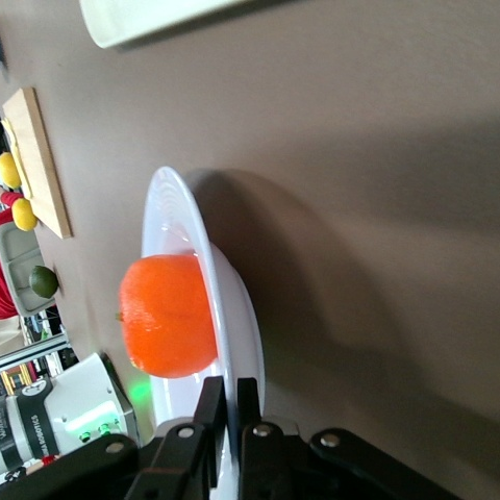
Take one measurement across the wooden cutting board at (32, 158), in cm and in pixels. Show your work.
True size ≈ 23.5 cm
Endpoints: (15, 93), (52, 230)
Size in pixels = √((52 - 15)² + (230 - 93)²) = 142 px
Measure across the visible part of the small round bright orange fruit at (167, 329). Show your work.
True size ≈ 6.2 cm
Endpoints: (153, 257), (177, 377)
Size in pixels = √((177 - 153)² + (377 - 257)²) = 122 px
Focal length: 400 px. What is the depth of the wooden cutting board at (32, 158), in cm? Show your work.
Depth = focal length · true size / size in pixels = 400 · 23.5 / 142 = 66.2 cm
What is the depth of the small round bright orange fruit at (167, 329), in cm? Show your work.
Depth = focal length · true size / size in pixels = 400 · 6.2 / 122 = 20.3 cm
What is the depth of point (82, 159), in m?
0.477
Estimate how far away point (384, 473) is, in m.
0.097
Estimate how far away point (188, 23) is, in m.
0.212
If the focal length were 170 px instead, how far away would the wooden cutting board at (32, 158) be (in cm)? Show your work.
Depth = focal length · true size / size in pixels = 170 · 23.5 / 142 = 28.1 cm
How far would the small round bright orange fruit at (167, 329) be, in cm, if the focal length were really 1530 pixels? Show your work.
Depth = focal length · true size / size in pixels = 1530 · 6.2 / 122 = 77.8 cm
